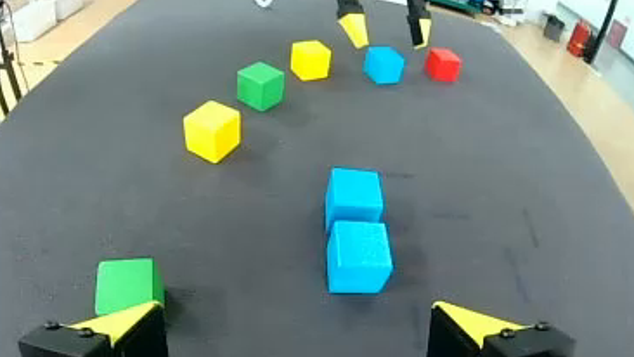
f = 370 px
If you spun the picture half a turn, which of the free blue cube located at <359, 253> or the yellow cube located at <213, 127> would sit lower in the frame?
The yellow cube.
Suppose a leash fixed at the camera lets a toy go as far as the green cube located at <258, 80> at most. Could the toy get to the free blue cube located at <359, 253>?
Yes.
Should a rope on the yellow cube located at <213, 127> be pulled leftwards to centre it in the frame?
No.
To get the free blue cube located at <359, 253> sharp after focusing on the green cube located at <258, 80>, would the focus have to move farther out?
No.
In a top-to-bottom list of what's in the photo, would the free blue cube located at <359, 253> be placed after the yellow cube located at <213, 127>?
Yes.
